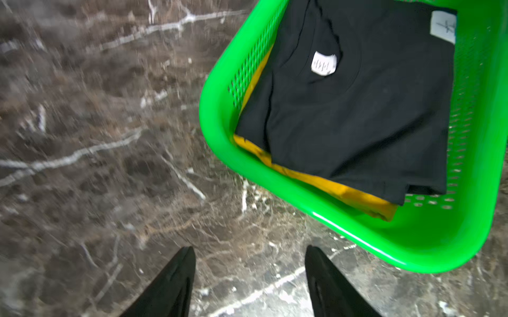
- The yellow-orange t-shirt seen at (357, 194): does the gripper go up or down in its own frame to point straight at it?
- Down
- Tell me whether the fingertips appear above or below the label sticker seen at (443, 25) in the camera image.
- Below
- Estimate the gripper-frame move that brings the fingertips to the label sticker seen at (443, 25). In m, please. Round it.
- 0.25 meters to the right, then 0.12 meters up, then 0.21 meters forward
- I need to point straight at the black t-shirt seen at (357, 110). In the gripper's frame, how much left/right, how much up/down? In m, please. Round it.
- 0.13 meters to the right, then 0.04 meters up
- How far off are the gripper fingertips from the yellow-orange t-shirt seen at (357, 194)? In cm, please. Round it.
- Approx. 16 centimeters
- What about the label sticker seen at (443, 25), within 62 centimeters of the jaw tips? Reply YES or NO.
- YES
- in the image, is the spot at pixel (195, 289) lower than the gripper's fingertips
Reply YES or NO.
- YES
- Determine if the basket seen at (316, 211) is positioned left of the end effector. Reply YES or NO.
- NO
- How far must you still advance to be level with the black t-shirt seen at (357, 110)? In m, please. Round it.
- Approx. 0.15 meters
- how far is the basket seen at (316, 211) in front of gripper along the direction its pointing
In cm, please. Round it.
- Approx. 5 centimeters
